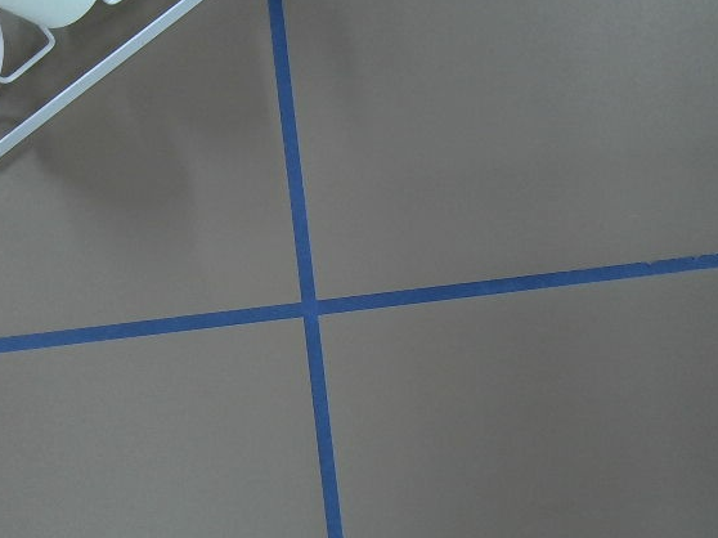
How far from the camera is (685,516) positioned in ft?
1.32

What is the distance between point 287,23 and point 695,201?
30.4 centimetres

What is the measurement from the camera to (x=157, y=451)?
392 mm

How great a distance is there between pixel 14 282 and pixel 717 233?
47.6 cm

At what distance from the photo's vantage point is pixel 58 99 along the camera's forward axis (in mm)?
399

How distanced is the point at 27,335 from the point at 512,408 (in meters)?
0.33

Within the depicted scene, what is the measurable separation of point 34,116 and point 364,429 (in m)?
0.30

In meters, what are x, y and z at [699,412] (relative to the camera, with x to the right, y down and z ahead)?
(0.232, 0.098, 0.407)

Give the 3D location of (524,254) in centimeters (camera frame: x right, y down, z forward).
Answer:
(11.2, -1.0, 40.8)

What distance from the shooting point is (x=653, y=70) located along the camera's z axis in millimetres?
418

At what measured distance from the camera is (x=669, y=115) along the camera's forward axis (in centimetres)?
41.7

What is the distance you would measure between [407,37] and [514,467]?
30.0cm

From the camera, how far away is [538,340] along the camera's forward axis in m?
0.41

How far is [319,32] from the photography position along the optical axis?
0.41 m

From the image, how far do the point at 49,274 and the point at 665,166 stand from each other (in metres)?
0.42

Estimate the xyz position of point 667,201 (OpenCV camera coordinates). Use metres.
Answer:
(0.211, -0.046, 0.414)

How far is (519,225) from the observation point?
1.341ft

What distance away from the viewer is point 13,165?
39.8 cm
